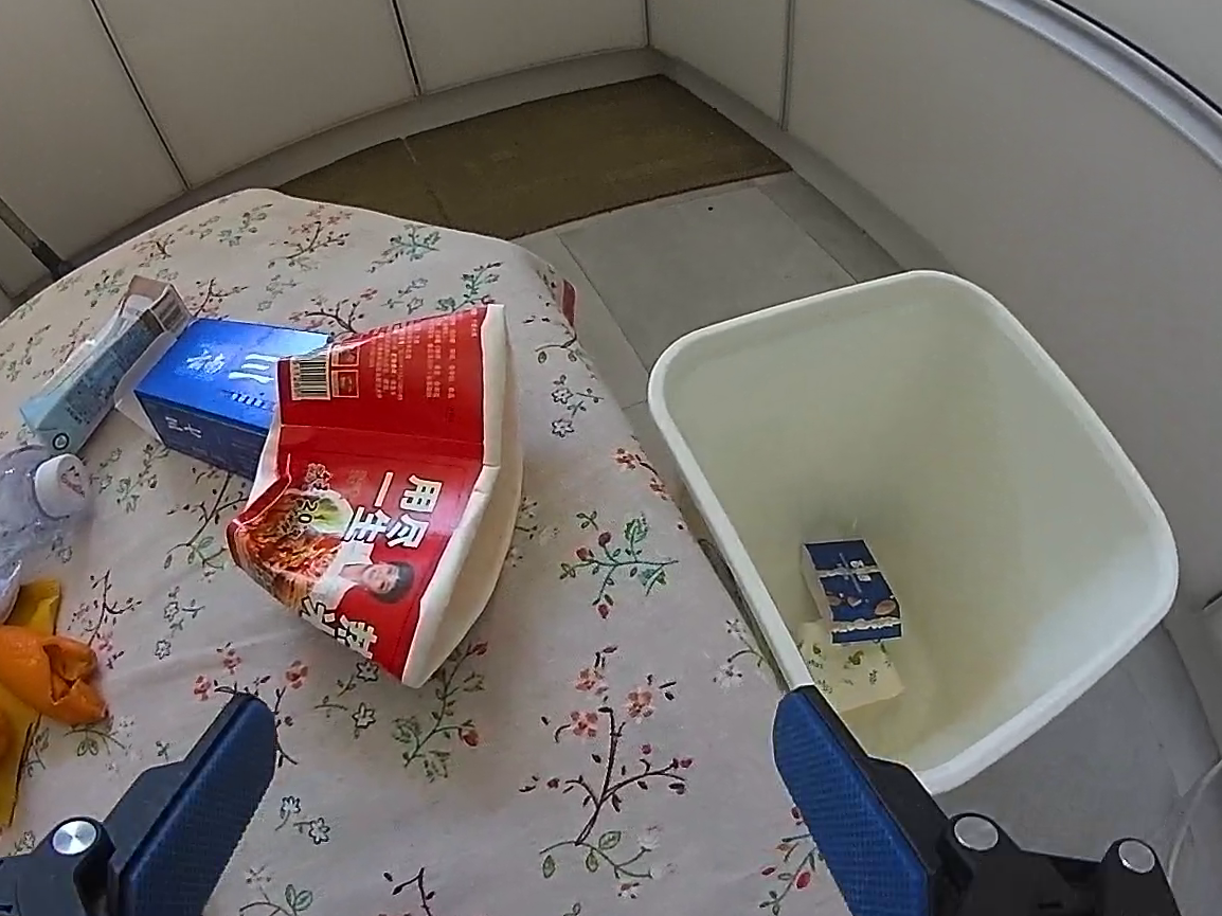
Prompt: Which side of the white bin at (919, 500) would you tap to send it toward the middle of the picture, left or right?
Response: right

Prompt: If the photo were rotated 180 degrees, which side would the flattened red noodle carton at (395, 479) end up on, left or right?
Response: right

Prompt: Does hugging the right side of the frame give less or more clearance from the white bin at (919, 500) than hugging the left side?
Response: less

